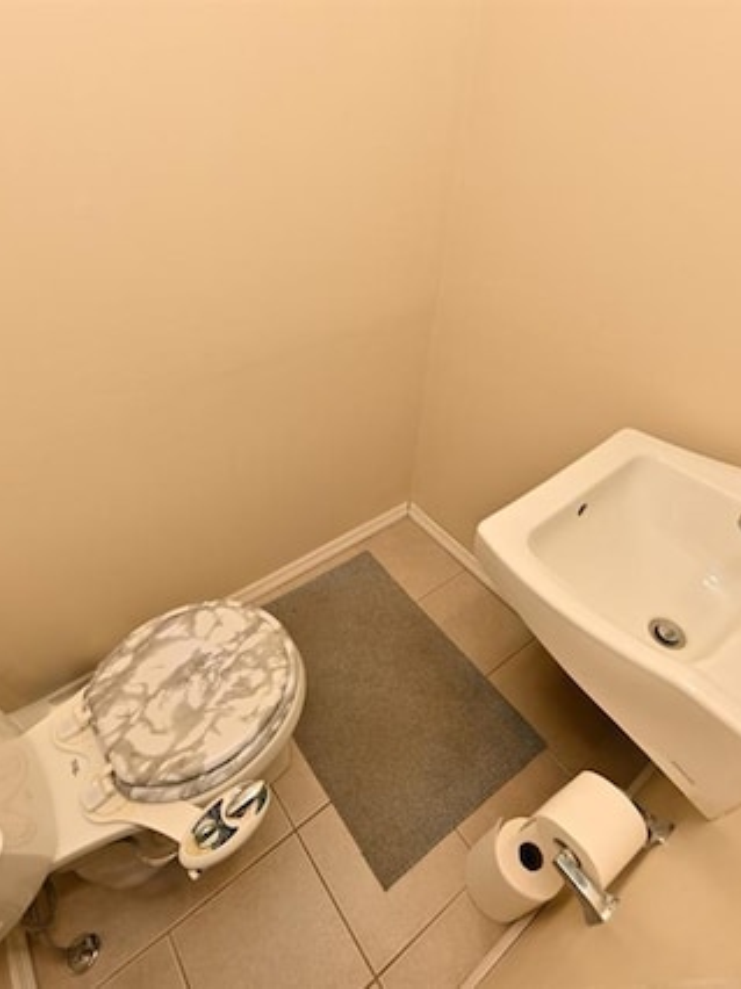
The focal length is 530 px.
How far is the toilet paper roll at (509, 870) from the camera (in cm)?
86.8
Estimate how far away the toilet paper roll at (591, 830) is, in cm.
66.9
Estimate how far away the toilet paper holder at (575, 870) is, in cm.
65.1
